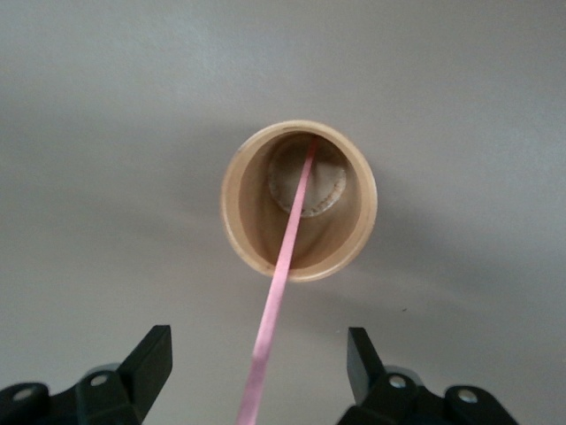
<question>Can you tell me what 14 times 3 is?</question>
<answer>It's 42.</answer>
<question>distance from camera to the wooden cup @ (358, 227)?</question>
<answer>Somewhere near 17.7cm.</answer>
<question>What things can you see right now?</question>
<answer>I can see a round wooden cup, a thin pink stick, a plain grey surface and the two black fingers of my gripper.</answer>
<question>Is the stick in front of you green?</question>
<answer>No, it's pink.</answer>
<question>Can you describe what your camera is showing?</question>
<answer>I'm looking down at a wooden cup on a plain grey surface, with a long pink stick leaning out of it between my black gripper fingers.</answer>
